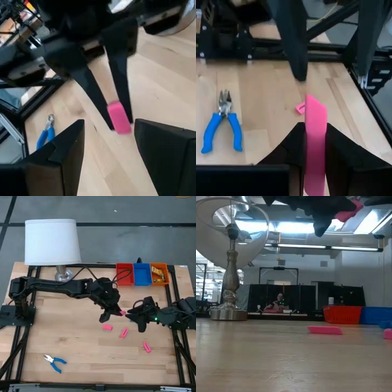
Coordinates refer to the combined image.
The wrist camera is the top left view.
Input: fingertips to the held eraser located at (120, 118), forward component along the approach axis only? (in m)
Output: 0.034 m.
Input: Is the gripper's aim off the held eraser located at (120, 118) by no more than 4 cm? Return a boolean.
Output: True
